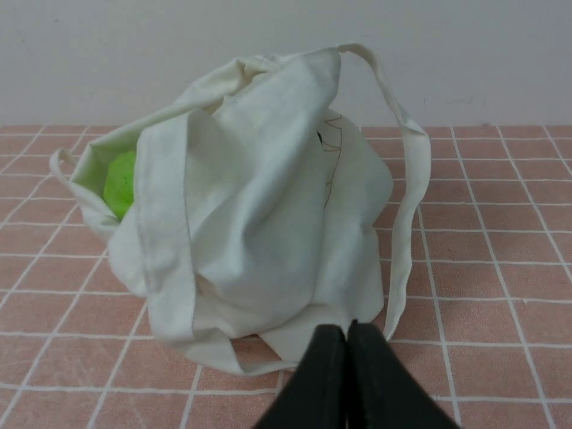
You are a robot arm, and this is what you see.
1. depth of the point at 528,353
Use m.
0.099 meters.
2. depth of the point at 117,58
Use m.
0.545 meters.
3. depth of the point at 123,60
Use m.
0.547 meters.
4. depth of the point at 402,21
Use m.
0.492 meters.
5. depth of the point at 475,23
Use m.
0.487 meters.
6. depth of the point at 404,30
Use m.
0.497 meters.
